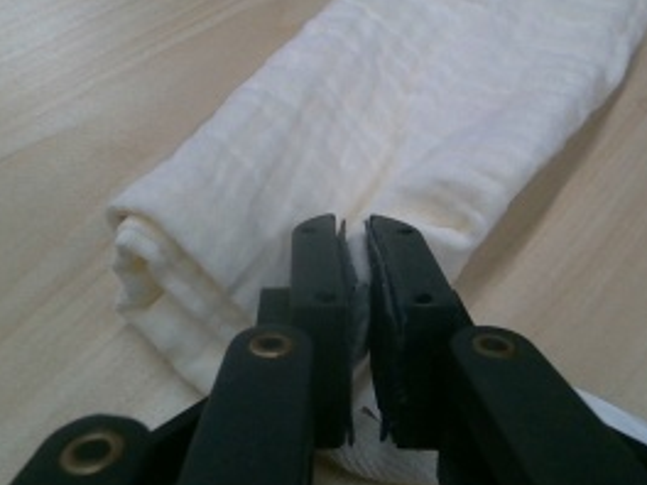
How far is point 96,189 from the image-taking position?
0.127 metres

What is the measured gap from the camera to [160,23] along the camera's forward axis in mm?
160

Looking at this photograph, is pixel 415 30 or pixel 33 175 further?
pixel 415 30

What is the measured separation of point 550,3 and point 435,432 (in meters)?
0.158

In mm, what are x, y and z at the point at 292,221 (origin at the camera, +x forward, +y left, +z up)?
(106, 6, 4)

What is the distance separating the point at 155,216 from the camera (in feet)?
0.311

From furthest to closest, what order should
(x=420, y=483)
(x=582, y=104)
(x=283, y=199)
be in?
1. (x=582, y=104)
2. (x=283, y=199)
3. (x=420, y=483)

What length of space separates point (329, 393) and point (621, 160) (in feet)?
0.391

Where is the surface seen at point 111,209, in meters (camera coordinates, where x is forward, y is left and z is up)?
(0.111, 0.045, 0.007)

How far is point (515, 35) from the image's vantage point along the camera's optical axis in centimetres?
16.6

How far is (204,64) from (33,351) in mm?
91

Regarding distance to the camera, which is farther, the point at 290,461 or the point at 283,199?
the point at 283,199

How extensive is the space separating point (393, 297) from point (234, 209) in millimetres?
38

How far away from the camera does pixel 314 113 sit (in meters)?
0.127

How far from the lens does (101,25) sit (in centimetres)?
15.7

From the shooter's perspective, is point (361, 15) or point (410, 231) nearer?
point (410, 231)

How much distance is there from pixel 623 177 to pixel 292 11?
11.0 centimetres

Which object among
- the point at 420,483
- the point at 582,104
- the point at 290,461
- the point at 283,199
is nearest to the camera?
the point at 290,461

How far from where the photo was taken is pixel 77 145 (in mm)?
133

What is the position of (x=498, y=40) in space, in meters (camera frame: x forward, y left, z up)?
(0.164, -0.054, 0.062)

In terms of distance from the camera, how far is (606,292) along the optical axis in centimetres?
12.8

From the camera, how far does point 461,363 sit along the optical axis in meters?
0.067
